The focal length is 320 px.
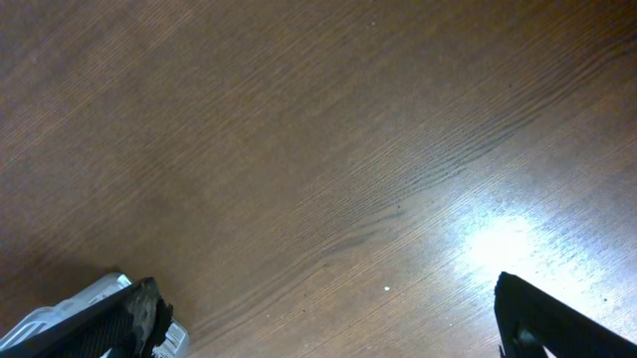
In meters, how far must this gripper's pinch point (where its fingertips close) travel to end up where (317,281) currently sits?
0.261

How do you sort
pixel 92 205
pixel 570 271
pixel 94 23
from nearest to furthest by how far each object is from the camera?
pixel 94 23 < pixel 92 205 < pixel 570 271

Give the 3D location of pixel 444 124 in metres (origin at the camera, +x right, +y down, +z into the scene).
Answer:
(0.129, -0.053, 0.322)

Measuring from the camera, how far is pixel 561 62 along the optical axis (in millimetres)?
316

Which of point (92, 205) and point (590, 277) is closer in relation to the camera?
point (92, 205)

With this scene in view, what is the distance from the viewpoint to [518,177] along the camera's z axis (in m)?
0.333

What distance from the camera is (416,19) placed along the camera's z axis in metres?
0.307

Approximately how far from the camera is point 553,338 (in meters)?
0.067

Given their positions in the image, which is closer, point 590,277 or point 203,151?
point 203,151

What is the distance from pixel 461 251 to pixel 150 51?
0.372 m

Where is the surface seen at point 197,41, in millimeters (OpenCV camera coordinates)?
(-112, -130, 304)

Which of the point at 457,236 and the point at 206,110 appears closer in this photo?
the point at 206,110

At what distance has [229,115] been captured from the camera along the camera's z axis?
0.315m

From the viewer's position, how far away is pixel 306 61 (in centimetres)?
31.0

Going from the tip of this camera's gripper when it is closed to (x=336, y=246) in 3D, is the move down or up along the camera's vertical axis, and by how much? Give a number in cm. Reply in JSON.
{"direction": "down", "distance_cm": 3.7}

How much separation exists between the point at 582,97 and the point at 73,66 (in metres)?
0.501

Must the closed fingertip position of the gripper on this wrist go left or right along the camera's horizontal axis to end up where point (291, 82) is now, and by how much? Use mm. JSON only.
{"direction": "left", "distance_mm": 23}

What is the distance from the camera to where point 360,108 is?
0.318m

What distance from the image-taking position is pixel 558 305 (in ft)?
0.229

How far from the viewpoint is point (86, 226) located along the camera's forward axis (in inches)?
12.91

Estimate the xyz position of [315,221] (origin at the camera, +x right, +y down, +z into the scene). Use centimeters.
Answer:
(-0.1, 4.5, 33.4)

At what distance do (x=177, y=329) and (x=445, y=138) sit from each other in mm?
346

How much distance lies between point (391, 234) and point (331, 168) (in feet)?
0.308

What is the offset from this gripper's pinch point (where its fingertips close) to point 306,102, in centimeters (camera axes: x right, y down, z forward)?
(-0.9, -10.8, 22.1)

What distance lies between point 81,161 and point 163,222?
100 millimetres

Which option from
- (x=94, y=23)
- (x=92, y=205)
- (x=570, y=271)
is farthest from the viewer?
(x=570, y=271)

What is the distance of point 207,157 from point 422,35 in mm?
241
